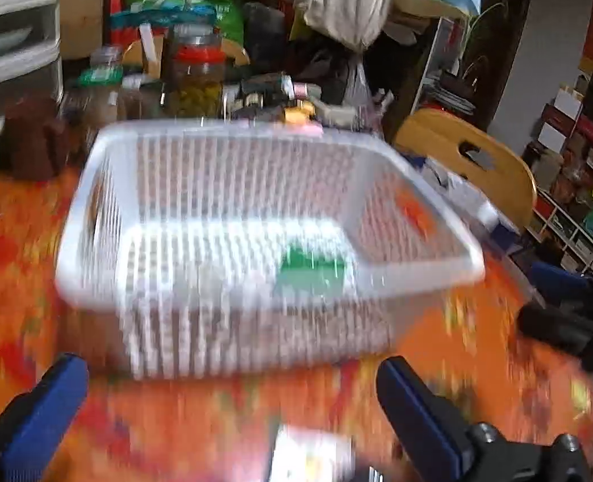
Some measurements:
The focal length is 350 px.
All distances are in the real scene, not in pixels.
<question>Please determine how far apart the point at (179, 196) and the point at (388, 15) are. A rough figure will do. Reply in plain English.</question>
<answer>Roughly 855 millimeters in a straight line.</answer>
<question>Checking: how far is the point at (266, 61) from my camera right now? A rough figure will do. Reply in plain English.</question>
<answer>I'd say 1127 millimeters.</answer>
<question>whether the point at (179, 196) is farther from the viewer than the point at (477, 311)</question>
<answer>no</answer>
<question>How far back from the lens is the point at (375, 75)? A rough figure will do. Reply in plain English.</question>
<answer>About 1031 millimeters from the camera.</answer>
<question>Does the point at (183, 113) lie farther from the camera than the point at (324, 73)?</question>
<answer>no</answer>
